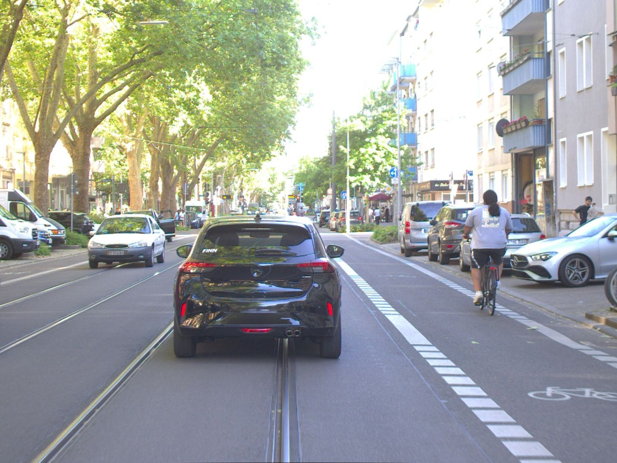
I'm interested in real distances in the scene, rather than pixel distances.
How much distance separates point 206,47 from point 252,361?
49034mm

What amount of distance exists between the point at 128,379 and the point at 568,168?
40748 mm

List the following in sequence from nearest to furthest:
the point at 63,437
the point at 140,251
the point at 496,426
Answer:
the point at 63,437 < the point at 496,426 < the point at 140,251

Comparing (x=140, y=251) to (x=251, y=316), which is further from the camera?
(x=140, y=251)

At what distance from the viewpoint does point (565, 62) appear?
5071 cm

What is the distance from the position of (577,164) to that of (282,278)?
1536 inches

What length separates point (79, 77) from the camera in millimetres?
65724

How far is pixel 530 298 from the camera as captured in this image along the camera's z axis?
24256 millimetres

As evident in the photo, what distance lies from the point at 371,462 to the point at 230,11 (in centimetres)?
5290

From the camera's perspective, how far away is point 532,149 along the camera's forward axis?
5811 cm

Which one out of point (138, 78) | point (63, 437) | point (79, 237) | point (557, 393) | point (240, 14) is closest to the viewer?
point (63, 437)

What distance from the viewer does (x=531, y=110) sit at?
6107 cm

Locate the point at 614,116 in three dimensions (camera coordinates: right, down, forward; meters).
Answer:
(10.05, -3.75, 43.49)

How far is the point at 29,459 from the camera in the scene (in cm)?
807

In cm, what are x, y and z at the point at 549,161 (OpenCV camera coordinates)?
(1023, -297, 5623)

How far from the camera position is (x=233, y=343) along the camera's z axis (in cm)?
1281

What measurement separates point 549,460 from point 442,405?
90.2 inches

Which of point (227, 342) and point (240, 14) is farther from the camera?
point (240, 14)

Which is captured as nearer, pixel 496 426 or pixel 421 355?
pixel 496 426

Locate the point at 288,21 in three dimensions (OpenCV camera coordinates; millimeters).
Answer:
(-1004, -10573, 66975)

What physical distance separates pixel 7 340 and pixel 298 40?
46925 millimetres

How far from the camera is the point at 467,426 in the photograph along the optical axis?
31.6ft

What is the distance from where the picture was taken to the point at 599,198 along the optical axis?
46.0 metres
